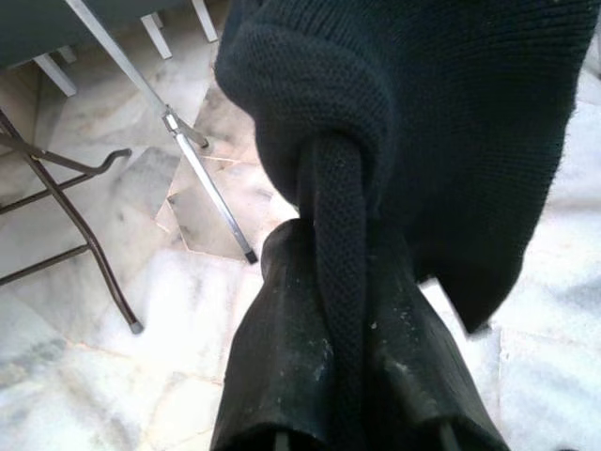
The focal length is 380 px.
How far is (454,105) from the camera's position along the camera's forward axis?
0.286 ft

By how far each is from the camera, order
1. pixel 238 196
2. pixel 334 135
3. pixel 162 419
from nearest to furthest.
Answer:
1. pixel 334 135
2. pixel 162 419
3. pixel 238 196

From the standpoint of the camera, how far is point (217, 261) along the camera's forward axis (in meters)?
0.936

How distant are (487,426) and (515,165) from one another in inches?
2.46

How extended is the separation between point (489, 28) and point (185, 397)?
2.827 ft

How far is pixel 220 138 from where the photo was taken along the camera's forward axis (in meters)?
1.158

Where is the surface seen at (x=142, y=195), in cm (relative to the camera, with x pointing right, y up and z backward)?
(-45.5, 9.4, -109.0)

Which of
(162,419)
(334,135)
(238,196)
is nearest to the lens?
(334,135)

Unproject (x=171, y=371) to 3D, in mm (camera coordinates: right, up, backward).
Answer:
(-280, -311, -823)

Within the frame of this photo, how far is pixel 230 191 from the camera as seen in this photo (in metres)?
1.043

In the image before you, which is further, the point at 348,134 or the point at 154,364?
the point at 154,364

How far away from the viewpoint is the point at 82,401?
824 mm

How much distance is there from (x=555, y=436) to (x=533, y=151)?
77.2cm

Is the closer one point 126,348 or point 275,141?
point 275,141

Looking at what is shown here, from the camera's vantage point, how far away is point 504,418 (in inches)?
26.21

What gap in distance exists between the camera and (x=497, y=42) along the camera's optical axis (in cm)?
7.5

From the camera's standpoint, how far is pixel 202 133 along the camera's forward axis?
1.181 metres

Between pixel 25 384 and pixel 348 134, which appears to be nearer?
pixel 348 134

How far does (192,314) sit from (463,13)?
34.88 inches

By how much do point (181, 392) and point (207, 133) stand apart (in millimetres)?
746

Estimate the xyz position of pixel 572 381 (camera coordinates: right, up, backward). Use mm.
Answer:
(494, -278, -685)

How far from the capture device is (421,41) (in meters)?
0.078

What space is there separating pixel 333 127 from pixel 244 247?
850 millimetres
